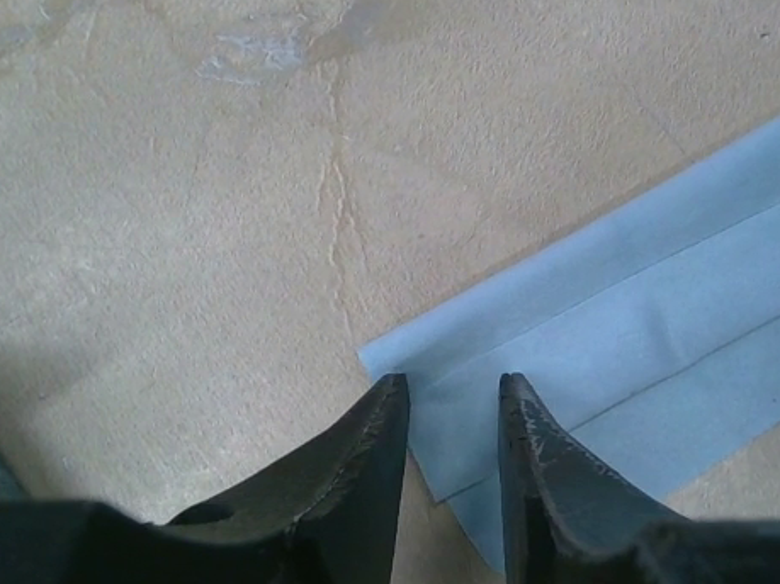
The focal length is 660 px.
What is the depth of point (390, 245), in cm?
15.5
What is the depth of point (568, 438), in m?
0.107
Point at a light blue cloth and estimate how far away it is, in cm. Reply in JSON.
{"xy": [672, 330], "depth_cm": 15.8}
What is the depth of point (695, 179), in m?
0.161
